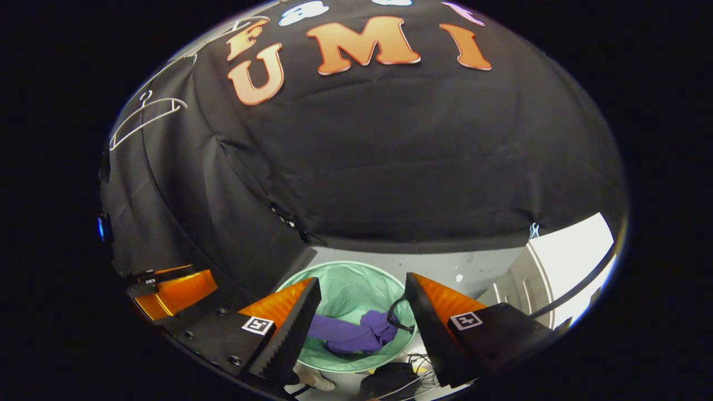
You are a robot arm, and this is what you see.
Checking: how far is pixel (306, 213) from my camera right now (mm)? 1006 millimetres
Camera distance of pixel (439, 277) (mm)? 973 millimetres
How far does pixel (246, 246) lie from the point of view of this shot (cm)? 77 centimetres
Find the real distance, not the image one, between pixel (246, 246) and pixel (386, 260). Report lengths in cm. 90 centimetres
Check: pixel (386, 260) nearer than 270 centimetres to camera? yes
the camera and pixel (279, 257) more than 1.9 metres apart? no
